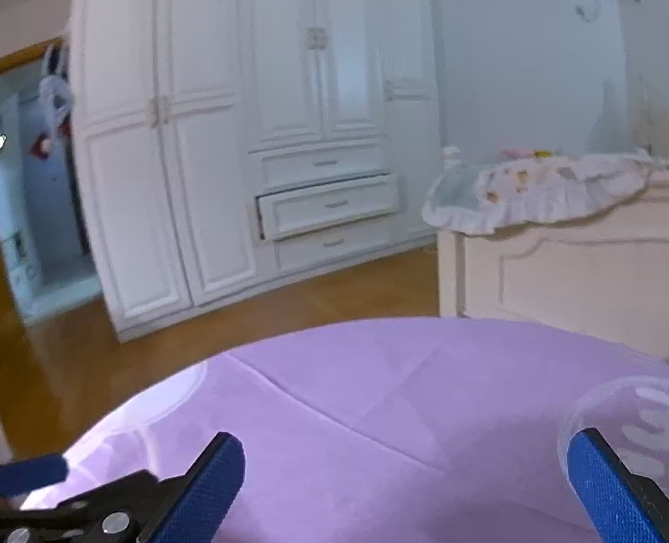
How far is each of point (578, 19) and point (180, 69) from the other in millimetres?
2627

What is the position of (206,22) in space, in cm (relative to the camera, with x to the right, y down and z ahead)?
(-68.5, -126.6, 168.7)

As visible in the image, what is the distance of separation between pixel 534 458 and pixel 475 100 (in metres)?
2.773

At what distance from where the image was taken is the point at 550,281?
0.978 m

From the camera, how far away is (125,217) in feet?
5.698

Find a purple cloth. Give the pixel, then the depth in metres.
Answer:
(432, 390), 0.290 metres

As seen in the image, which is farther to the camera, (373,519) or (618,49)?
(618,49)

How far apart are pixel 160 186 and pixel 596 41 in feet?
9.750

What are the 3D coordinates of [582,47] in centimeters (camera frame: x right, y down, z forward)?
(167.1, -171.2, 218.3)

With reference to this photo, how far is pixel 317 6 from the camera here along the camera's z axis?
77.27 inches

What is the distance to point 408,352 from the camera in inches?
13.54

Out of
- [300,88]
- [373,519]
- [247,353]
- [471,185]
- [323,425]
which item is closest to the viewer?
[373,519]

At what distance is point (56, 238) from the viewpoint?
10.415 feet

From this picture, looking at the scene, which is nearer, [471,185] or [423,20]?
[471,185]

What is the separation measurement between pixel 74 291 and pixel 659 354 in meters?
3.613

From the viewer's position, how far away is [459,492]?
0.195 meters

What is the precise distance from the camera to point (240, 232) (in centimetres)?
205.7

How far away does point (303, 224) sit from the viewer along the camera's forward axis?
2.213m
